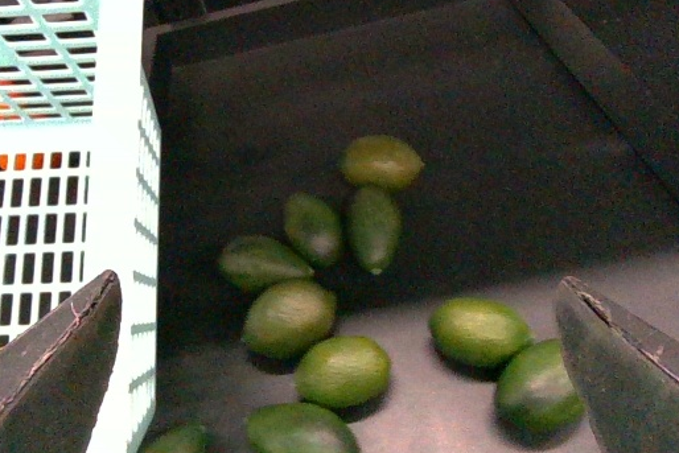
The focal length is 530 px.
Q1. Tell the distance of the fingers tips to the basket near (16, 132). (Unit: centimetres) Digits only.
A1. 37.9

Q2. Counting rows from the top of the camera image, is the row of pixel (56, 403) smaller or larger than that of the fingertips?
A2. larger

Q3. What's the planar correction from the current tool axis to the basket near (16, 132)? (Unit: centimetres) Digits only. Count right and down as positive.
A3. -22.3, 10.4

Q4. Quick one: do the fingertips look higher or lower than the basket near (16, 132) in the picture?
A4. lower

